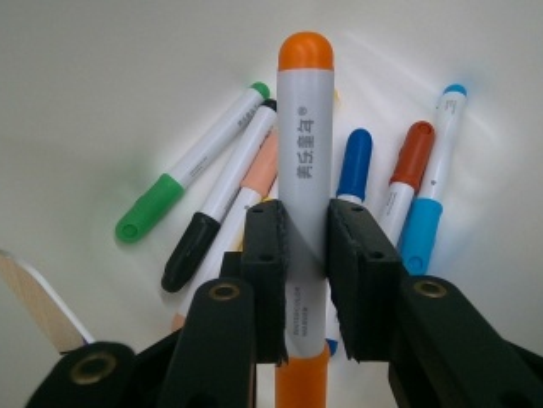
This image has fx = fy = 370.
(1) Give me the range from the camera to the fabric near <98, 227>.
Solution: I can't see the fabric here.
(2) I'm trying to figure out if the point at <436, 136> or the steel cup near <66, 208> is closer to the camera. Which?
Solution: I don't see a steel cup.
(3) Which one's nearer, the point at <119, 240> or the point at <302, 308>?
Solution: The point at <302, 308>, it seems.
